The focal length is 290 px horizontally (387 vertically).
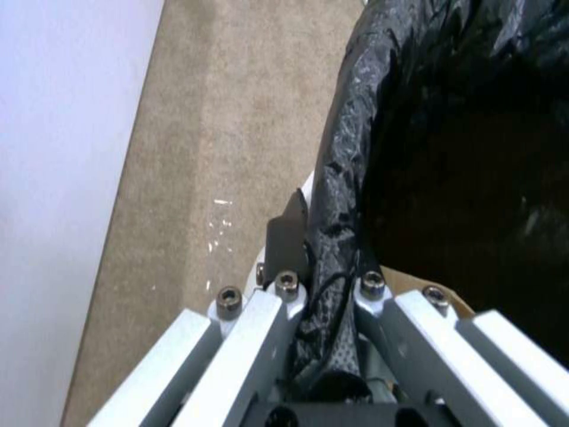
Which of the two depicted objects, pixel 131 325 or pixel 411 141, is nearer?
pixel 411 141

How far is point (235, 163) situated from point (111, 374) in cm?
35.3

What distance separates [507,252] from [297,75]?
0.621 m

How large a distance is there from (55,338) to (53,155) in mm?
179

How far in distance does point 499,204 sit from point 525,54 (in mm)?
79

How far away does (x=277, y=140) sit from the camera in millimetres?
646

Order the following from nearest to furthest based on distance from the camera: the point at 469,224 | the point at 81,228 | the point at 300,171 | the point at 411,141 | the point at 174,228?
the point at 411,141 → the point at 469,224 → the point at 81,228 → the point at 174,228 → the point at 300,171

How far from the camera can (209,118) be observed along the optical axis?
0.656 meters

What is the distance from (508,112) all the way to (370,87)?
112mm

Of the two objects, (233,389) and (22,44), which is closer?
(233,389)

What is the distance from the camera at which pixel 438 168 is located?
0.650 ft

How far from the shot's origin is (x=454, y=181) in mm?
202

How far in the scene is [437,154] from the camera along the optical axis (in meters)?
0.193

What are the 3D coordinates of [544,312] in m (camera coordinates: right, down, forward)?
(0.183, 0.053, 0.202)

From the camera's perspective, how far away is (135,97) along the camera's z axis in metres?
0.617

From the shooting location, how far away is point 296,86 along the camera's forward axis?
727mm

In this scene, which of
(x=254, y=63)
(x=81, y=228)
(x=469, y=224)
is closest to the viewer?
(x=469, y=224)

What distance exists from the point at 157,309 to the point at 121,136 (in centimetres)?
26.7

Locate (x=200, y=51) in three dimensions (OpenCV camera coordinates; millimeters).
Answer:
(-220, -314, 747)

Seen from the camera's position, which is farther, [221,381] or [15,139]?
[15,139]

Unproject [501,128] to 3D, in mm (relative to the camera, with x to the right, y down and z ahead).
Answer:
(136, -40, 181)

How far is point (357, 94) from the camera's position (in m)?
0.123

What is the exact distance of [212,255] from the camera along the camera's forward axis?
52.1cm
